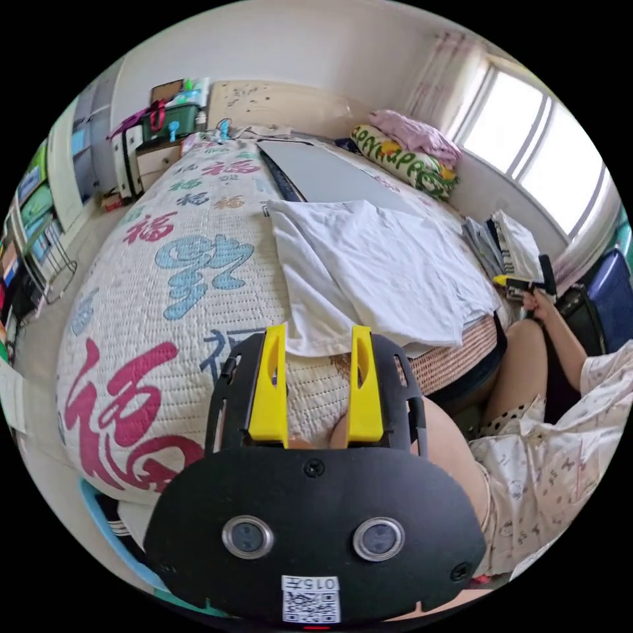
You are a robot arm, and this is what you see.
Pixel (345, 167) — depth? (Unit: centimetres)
around 81.1 centimetres

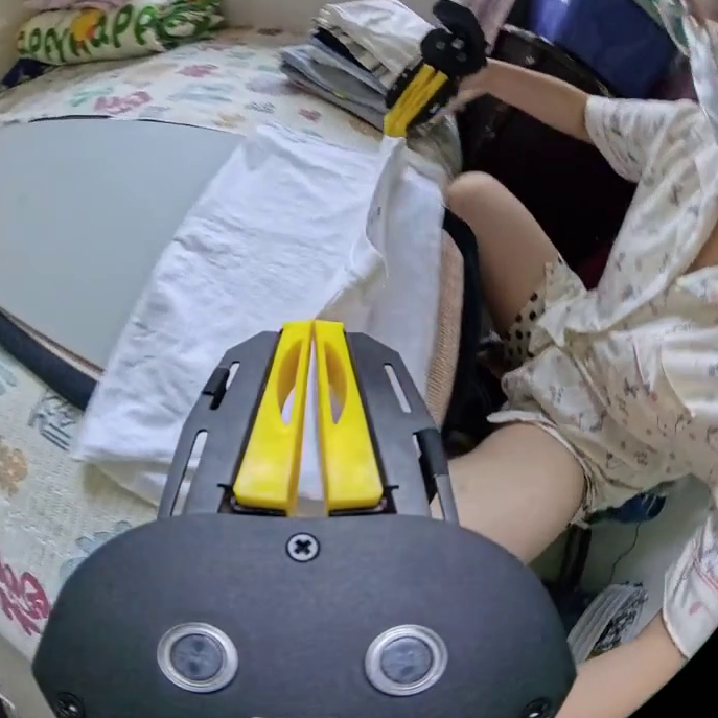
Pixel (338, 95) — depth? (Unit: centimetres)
around 61.0 centimetres

